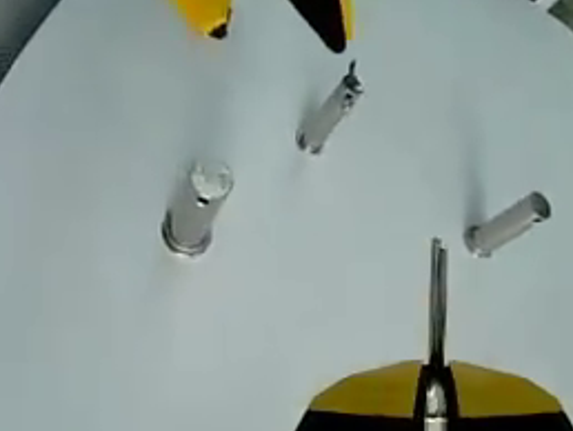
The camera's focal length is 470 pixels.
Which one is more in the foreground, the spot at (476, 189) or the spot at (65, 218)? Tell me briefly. The nearer one is the spot at (65, 218).
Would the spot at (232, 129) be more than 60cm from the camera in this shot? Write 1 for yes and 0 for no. 0
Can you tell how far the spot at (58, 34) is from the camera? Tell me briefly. I'd estimate 25.8cm.
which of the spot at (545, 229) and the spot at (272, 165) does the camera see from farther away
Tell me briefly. Probably the spot at (545, 229).
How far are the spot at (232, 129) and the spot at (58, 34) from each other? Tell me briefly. Looks like 13.1cm.
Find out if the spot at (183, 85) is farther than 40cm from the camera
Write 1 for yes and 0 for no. 0
